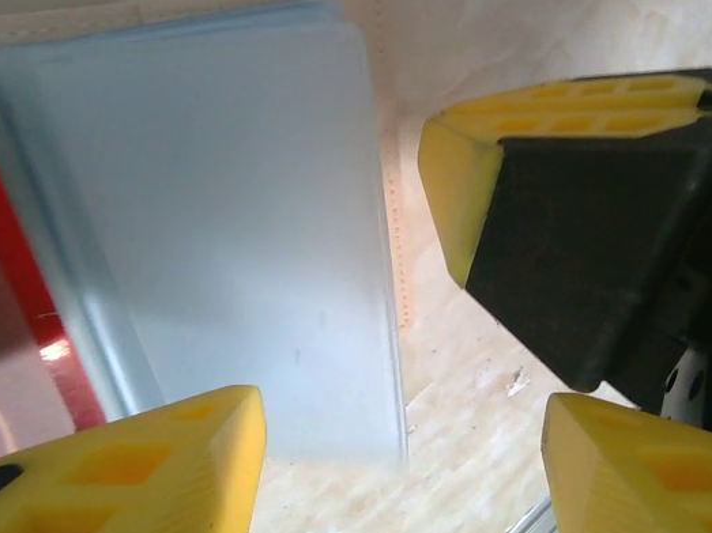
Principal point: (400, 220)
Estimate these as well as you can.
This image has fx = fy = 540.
What is the vector from the point where the gripper's fingertips close together to the red card? Camera axes: x right, y down, z forward. Unit: mm.
=> [-73, -20, 4]
